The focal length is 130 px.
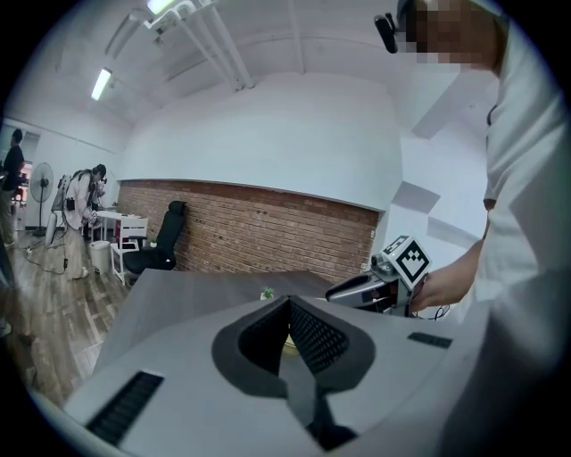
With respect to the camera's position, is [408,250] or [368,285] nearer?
[408,250]

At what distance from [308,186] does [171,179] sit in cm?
184.5

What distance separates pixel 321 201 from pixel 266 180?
0.539 metres

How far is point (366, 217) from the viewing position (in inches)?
44.32

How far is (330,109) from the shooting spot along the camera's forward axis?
1046mm

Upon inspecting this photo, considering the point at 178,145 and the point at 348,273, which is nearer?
the point at 348,273

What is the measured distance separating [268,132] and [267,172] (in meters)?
0.451

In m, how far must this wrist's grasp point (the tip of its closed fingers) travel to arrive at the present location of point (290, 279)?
0.856

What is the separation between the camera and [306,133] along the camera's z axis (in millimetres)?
1092

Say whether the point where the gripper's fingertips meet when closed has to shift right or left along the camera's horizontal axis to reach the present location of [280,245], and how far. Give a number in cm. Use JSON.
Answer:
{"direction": "left", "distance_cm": 5.5}

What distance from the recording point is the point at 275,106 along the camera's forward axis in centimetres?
115.4

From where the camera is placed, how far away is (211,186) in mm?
1437

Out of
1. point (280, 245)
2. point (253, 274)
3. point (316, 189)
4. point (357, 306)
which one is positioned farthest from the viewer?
point (280, 245)

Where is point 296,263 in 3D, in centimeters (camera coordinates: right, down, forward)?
(10.5, 32.1, 124.4)

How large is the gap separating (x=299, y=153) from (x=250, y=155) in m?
0.479

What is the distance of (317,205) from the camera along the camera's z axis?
1.212 metres

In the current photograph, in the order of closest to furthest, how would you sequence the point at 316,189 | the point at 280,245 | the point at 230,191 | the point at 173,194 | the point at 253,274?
the point at 253,274 < the point at 316,189 < the point at 280,245 < the point at 230,191 < the point at 173,194

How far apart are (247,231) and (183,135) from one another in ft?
5.772

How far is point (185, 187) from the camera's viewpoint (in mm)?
1528

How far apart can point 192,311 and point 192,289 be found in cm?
15.9

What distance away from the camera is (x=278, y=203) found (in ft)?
4.202

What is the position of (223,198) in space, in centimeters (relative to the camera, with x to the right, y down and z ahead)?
(-69.1, -34.9, 140.1)

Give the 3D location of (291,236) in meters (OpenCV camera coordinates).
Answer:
(0.054, 0.059, 1.256)

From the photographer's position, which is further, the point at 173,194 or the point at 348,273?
the point at 173,194

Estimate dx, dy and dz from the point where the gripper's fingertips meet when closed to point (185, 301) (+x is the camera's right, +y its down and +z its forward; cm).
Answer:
(-40.4, 22.9, 31.1)

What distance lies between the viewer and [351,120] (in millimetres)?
1010

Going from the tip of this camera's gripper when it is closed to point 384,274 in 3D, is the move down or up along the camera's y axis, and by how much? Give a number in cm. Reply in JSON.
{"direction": "down", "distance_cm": 2.4}
